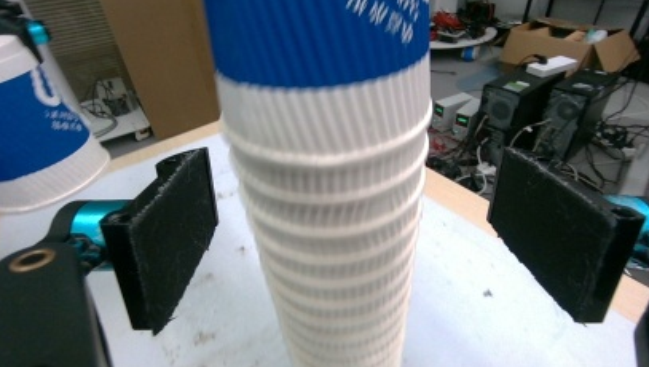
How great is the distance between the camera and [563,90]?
4.907ft

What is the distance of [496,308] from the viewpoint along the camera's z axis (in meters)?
0.349

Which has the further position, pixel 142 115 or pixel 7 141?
pixel 142 115

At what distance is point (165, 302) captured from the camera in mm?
77

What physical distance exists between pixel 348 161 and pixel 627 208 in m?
0.066

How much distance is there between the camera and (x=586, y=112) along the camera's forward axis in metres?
1.472

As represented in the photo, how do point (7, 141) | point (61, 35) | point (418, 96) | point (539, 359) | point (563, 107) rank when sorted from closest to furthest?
point (418, 96) < point (7, 141) < point (539, 359) < point (563, 107) < point (61, 35)

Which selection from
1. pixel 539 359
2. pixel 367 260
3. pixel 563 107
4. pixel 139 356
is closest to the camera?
pixel 367 260

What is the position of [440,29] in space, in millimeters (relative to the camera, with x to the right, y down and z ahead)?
(1004, -1327, 2978)

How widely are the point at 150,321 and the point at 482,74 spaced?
3.040 m

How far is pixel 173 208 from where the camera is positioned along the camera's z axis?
8.1 centimetres

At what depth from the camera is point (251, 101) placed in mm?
102

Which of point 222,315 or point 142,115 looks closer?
point 222,315

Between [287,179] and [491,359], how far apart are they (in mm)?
302

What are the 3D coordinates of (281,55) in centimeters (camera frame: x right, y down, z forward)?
(-1.1, -3.4, 9.1)

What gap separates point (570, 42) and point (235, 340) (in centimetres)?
266.4

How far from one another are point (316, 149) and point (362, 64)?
0.089 ft

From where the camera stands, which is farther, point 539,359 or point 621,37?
point 621,37

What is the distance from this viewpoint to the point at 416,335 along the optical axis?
0.331m

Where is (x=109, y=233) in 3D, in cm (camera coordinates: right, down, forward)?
(-4.2, 1.0, 6.7)

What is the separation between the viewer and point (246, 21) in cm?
9.0

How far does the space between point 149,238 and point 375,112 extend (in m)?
0.067

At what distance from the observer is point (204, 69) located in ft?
6.429
